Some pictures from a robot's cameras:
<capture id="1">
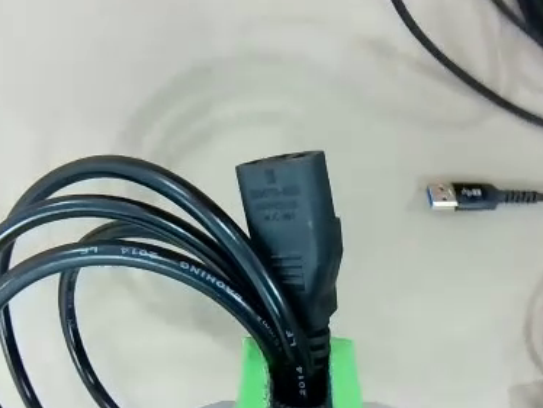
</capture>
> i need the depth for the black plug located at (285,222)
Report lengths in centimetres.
12.6 centimeters
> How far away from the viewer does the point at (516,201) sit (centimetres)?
23.7 centimeters
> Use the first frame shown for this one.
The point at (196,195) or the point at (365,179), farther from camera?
the point at (365,179)
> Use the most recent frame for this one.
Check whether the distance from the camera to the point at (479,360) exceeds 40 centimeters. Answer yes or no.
no
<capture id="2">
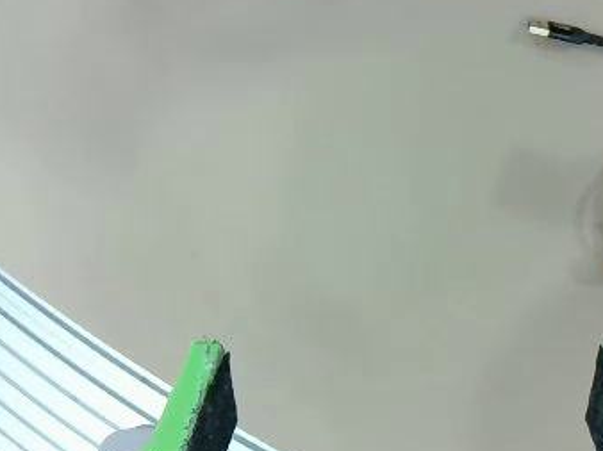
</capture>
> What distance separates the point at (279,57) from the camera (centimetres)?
38.8 centimeters
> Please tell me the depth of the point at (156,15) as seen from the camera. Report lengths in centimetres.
40.1 centimeters
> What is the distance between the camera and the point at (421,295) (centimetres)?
37.9 centimeters
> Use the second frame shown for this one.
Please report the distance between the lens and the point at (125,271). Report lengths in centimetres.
41.0 centimeters
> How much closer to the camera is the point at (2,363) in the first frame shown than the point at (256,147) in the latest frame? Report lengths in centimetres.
13.1 centimeters
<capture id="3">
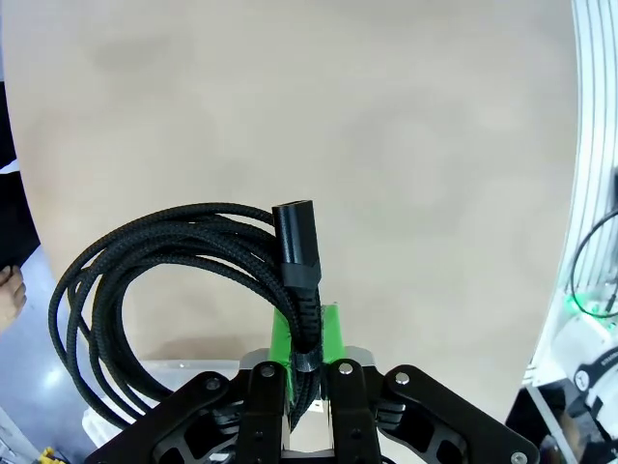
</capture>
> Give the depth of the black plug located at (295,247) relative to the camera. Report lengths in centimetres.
12.2 centimeters
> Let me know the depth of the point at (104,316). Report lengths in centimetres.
13.6 centimeters
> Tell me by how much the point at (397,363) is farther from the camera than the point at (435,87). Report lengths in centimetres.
12.3 centimeters
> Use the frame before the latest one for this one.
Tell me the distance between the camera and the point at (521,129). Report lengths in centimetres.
36.5 centimeters
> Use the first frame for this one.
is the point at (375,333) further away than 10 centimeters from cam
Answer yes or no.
yes
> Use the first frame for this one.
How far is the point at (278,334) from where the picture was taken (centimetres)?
13.0 centimeters
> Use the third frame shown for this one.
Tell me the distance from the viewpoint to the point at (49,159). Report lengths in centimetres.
28.8 centimeters
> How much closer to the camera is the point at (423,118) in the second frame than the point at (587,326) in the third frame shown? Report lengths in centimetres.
11.3 centimeters
